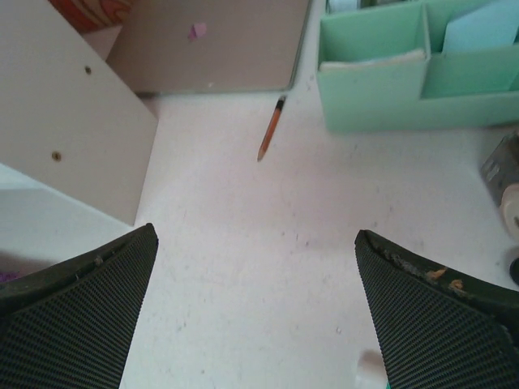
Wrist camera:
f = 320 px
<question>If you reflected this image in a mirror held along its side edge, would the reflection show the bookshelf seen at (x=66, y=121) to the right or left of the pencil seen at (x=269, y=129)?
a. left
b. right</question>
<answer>b</answer>
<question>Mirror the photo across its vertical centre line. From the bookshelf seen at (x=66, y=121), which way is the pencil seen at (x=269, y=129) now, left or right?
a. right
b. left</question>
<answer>b</answer>
